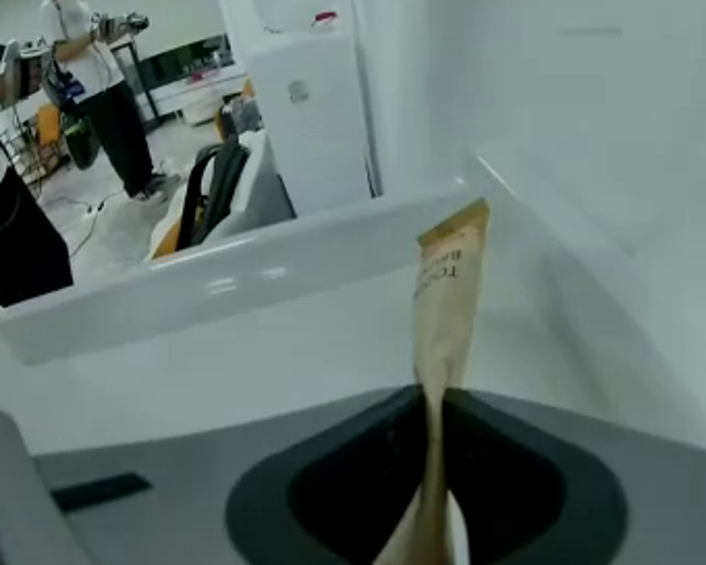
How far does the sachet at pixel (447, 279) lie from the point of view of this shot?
11.6 centimetres.
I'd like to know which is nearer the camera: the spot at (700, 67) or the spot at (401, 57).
The spot at (700, 67).
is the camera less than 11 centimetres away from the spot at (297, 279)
No.
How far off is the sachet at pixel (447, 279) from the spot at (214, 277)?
19.5 centimetres.
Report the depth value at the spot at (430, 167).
41.9 centimetres.
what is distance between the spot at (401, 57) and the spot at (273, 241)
36.7 centimetres.
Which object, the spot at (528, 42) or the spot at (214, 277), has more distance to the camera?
The spot at (214, 277).
